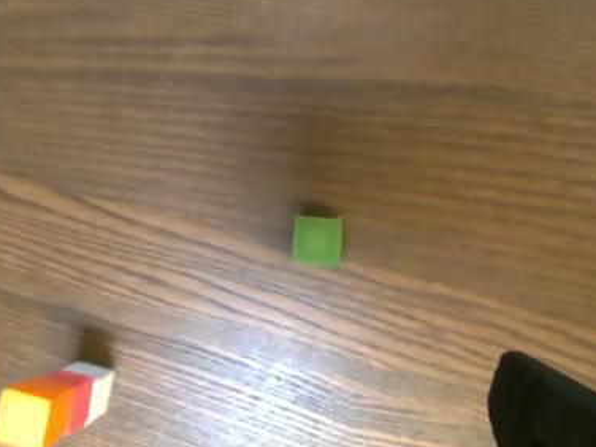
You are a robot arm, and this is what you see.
Operator: Side offset from my fingertips to the green cube?
Robot: 1.4 in right
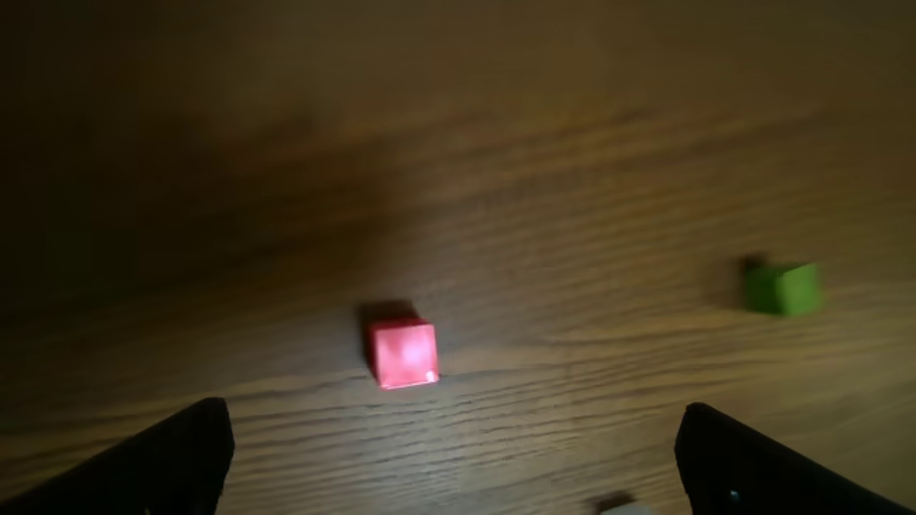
Operator: Side offset from my fingertips to the pink cube at column 401, row 352?
Robot: 0.9 in left
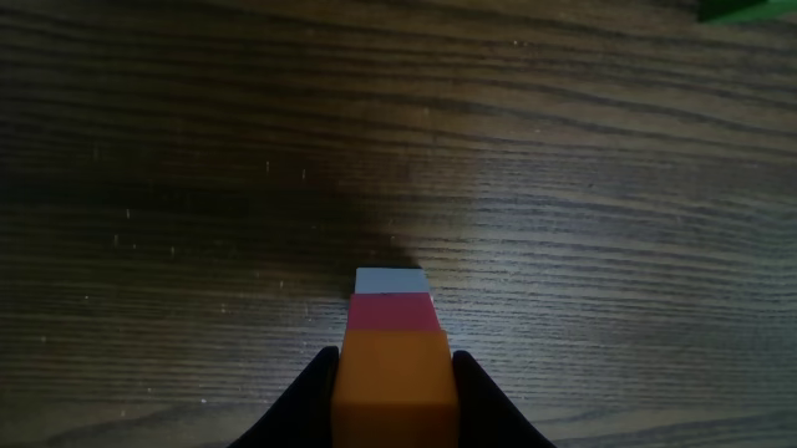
Operator: Side offset from my fingertips to the white cube at column 389, row 280?
Robot: 0.1 in left
